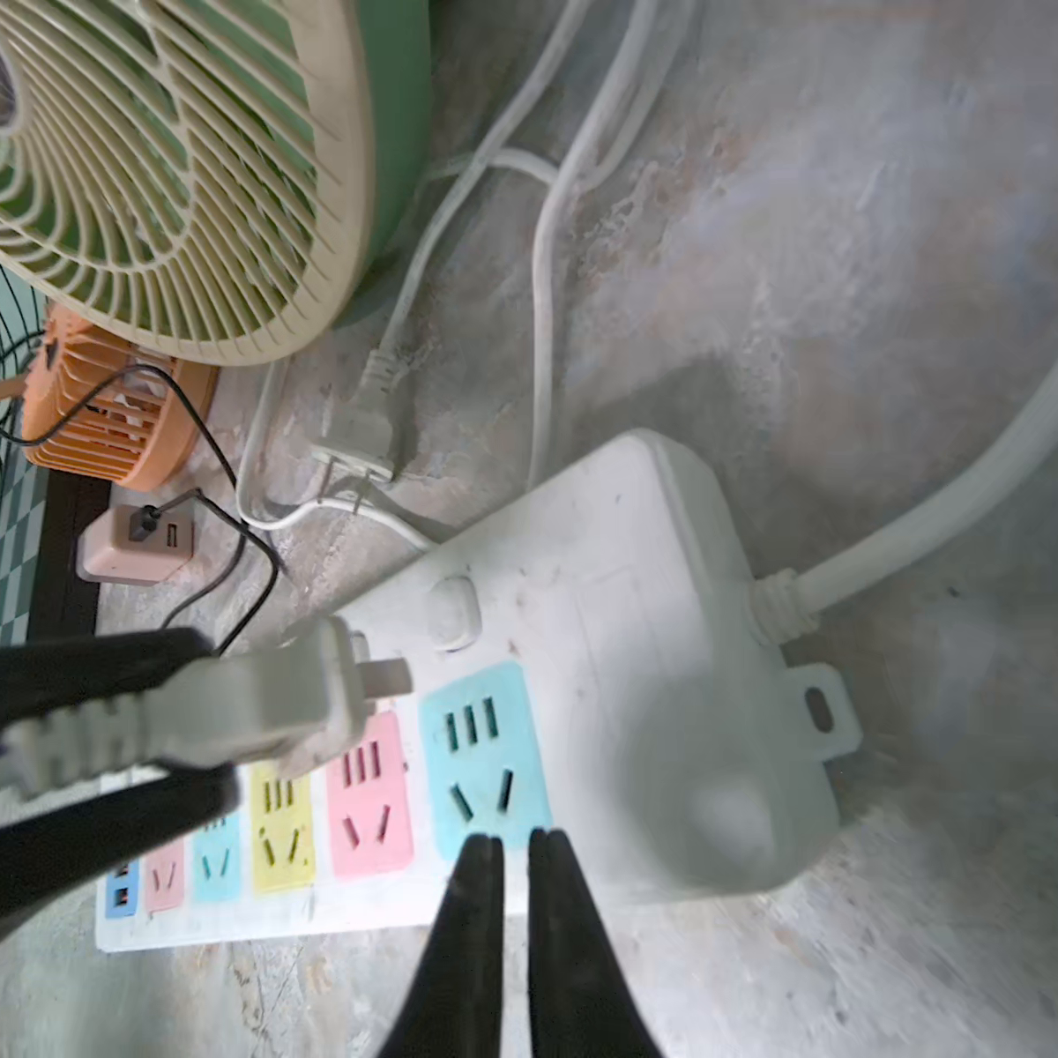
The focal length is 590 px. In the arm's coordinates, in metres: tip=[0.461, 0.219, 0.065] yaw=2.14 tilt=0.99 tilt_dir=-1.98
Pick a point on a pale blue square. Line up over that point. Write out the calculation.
Pale blue square: pixel (470, 760)
Where the gripper would land: (595, 838)
Offset right in the picture ≈ -0.032 m
Offset up in the picture ≈ 0.011 m
Picture right, in the arm's axes = (cos(yaw), sin(yaw)) = (cos(2.14), sin(2.14)) = (-0.539, 0.842)
Picture up, in the arm's axes = (-sin(yaw), cos(yaw)) = (-0.842, -0.539)
Move = offset right × picture right + offset up × picture up = -0.032 × (-0.539, 0.842) + 0.011 × (-0.842, -0.539) = (0.008, -0.033) m
Goal = tip + move = (0.461, 0.219) + (0.008, -0.033) = (0.469, 0.186) m
Length of the move = √(0.008² + (-0.033)²) = 0.034 m
Already lined up (within 0.02 m)? 0.034 ≥ 0.02, so no
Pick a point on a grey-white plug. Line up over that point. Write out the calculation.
Grey-white plug: pixel (272, 699)
Where the gripper would land: (595, 838)
Offset right in the picture ≈ -0.019 m
Offset up in the picture ≈ 0.022 m
Picture right, in the arm's axes = (cos(yaw), sin(yaw)) = (cos(2.14), sin(2.14)) = (-0.539, 0.842)
Picture up, in the arm's axes = (-sin(yaw), cos(yaw)) = (-0.842, -0.539)
Move = offset right × picture right + offset up × picture up = -0.019 × (-0.539, 0.842) + 0.022 × (-0.842, -0.539) = (-0.008, -0.028) m
Goal = tip + move = (0.461, 0.219) + (-0.008, -0.028) = (0.453, 0.191) m
Length of the move = √((-0.008)² + (-0.028)²) = 0.029 m
Already lined up (within 0.02 m)? 0.029 ≥ 0.02, so no
